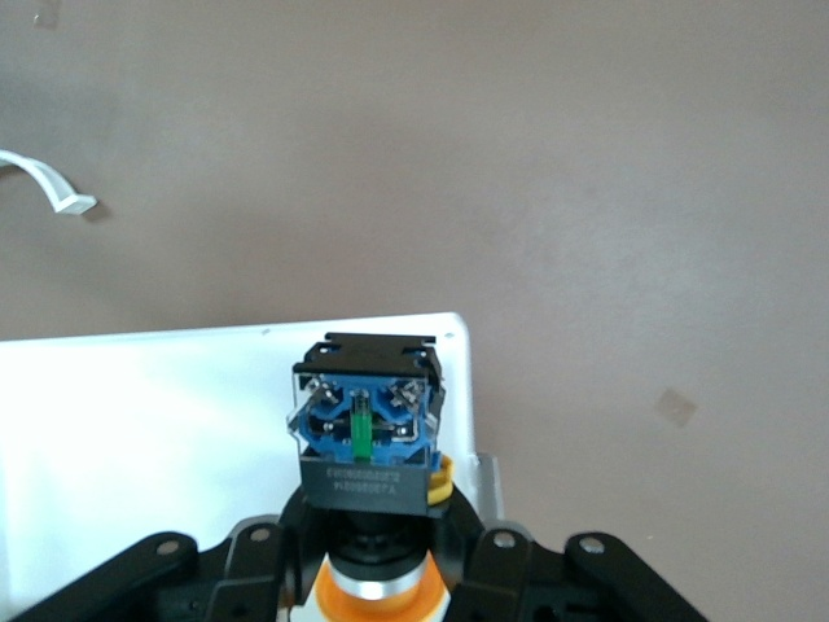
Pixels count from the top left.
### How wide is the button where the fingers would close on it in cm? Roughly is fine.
4

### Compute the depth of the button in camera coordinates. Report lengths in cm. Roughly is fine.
12

